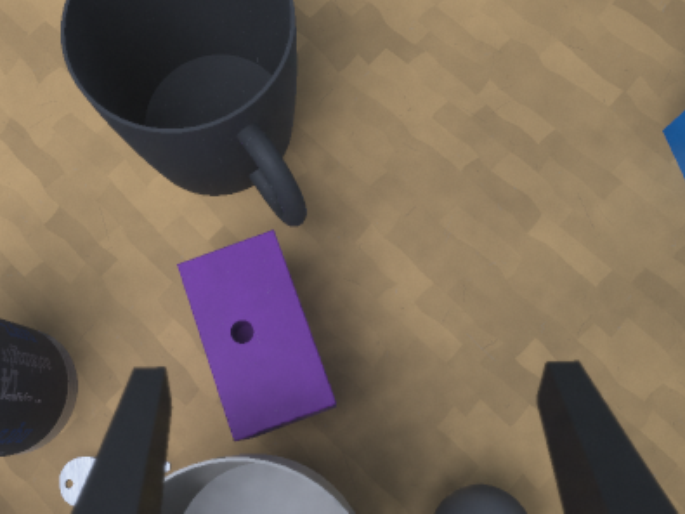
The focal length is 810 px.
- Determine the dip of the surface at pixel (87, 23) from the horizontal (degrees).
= 88
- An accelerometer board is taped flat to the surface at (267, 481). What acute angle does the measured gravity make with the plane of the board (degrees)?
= 90
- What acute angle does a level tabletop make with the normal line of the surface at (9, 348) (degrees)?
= 0
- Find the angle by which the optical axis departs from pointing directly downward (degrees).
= 11
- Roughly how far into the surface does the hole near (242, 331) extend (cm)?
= 2
